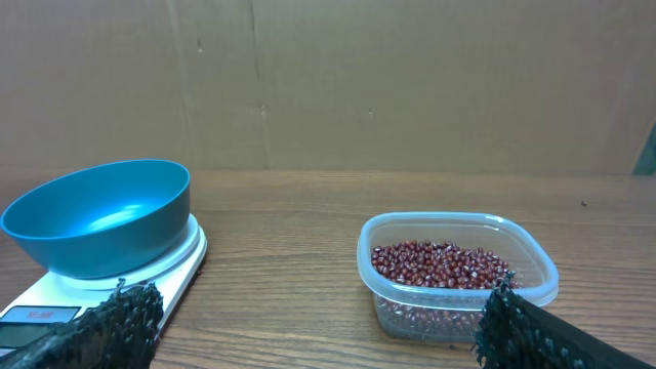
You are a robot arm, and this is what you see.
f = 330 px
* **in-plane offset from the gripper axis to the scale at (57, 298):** Left 0.26 metres, down 0.16 metres
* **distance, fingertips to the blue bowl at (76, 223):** 0.41 metres
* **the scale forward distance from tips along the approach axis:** 0.17 metres
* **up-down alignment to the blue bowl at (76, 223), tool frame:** Down 0.13 metres
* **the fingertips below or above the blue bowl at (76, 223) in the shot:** Below
